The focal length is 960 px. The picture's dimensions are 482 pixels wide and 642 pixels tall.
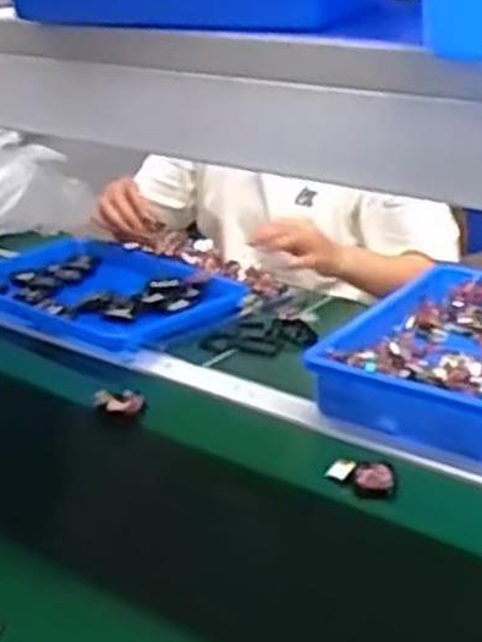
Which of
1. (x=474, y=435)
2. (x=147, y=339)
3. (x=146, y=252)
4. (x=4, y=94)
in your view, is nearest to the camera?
(x=4, y=94)

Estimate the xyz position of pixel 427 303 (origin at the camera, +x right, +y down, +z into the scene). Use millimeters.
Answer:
(215, -21, 1124)

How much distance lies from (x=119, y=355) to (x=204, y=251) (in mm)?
260

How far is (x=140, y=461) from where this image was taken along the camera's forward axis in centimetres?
114.4

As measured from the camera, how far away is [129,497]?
112.9 cm

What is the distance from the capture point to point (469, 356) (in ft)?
3.434

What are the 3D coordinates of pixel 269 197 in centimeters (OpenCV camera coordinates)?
(4.0, -17.3, 133.9)

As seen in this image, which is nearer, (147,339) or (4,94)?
(4,94)

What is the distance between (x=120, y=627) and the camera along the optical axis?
1117 millimetres

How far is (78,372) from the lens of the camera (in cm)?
107.5

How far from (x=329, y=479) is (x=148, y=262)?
18.76 inches

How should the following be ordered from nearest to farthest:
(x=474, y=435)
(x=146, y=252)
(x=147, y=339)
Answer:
(x=474, y=435), (x=147, y=339), (x=146, y=252)

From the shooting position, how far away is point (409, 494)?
0.826 meters

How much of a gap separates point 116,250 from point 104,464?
0.298 m

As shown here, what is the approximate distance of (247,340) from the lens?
43.44 inches

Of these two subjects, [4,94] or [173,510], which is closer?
[4,94]

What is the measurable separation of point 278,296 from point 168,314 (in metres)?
0.155

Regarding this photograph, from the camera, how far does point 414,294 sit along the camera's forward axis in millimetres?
1106

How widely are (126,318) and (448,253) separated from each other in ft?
1.569

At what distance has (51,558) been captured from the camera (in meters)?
1.073

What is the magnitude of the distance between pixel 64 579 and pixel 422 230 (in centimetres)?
64.1

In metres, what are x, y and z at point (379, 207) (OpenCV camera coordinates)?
(0.191, -0.158, 1.332)

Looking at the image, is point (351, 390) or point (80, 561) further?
point (80, 561)
